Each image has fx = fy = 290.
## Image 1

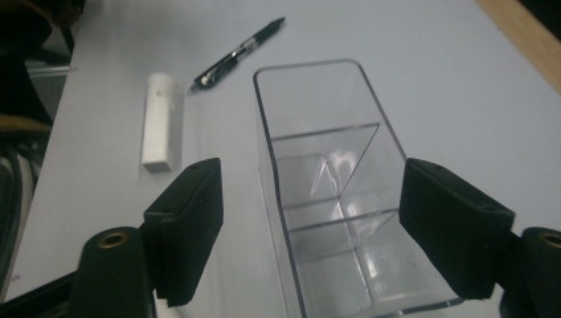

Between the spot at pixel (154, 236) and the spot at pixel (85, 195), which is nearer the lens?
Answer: the spot at pixel (154, 236)
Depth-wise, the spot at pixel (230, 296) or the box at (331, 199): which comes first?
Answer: the spot at pixel (230, 296)
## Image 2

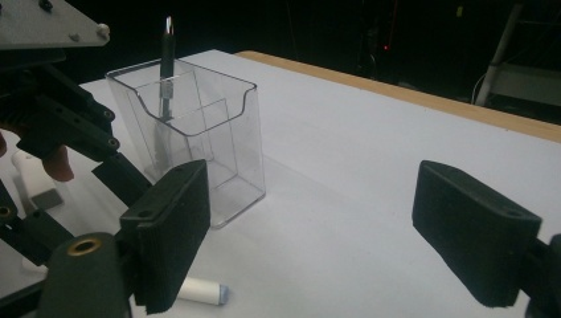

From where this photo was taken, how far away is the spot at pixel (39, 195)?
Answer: approximately 0.241 m
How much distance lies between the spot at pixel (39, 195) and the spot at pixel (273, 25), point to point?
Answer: approximately 1.479 m
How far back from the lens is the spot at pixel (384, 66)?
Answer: approximately 2.076 m
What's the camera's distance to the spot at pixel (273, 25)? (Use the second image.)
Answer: approximately 1.516 m
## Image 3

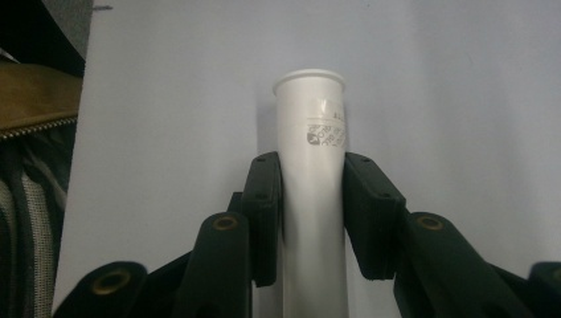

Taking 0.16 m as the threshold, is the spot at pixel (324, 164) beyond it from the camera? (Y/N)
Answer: N
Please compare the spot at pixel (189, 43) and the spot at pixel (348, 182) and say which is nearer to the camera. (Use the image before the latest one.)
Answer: the spot at pixel (348, 182)
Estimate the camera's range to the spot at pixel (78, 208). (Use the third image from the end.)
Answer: approximately 0.215 m
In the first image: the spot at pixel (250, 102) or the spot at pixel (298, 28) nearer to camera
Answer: the spot at pixel (250, 102)
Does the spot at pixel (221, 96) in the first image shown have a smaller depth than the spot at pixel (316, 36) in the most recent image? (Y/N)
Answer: N
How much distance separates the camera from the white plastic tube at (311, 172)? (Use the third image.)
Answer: approximately 0.085 m
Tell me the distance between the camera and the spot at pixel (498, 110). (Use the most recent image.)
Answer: approximately 0.121 m
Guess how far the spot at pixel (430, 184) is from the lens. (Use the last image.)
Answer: approximately 0.114 m
